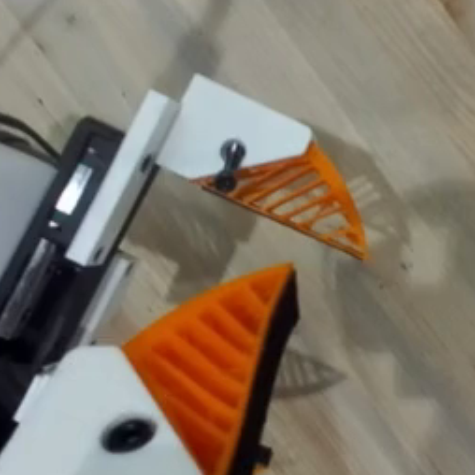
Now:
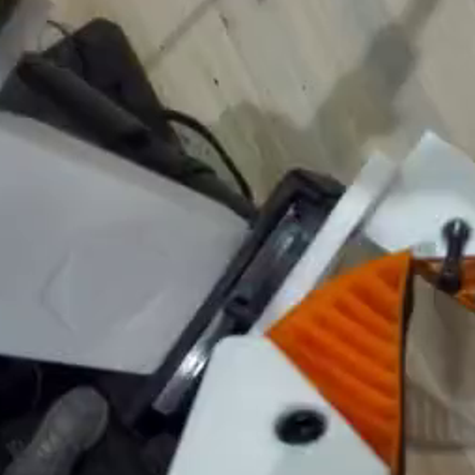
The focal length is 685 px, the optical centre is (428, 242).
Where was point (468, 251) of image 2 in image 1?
[243, 163]
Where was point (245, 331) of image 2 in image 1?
[69, 252]
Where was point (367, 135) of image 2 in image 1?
hidden
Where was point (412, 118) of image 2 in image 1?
hidden
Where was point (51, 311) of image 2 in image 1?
out of view
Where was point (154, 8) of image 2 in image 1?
out of view
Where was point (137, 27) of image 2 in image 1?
out of view
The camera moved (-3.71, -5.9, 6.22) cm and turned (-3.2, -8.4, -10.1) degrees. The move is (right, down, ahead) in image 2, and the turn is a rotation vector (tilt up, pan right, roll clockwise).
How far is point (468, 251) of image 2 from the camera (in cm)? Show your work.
Same point in image 1: (243, 163)
Lens distortion: small
Corrected for the turn = (243, 163) rotated by (3.2, 8.4, 10.1) degrees = (365, 105)
Shift in y = 105 - 251 = -146 px
Pixels from centre = 105 - 242 = -137 px
Depth = (focal length · move down - pixels from centre · move ahead) / shift = (685 · (-5.9) - (-137) · 6.22) / (-146) = (-4041.5 - (-852.14)) / (-146) = -3189.36 / (-146) = 21.8 cm
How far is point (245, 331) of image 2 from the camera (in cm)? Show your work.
Same point in image 1: (69, 252)
Lens distortion: small
Corrected for the turn = (69, 252) rotated by (3.2, 8.4, 10.1) degrees = (194, 163)
Shift in y = 163 - 331 = -168 px
Pixels from centre = 163 - 242 = -79 px
Depth = (focal length · move down - pixels from centre · move ahead) / shift = (685 · (-5.9) - (-79) · 6.22) / (-168) = (-4041.5 - (-491.38)) / (-168) = -3550.12 / (-168) = 21.1 cm
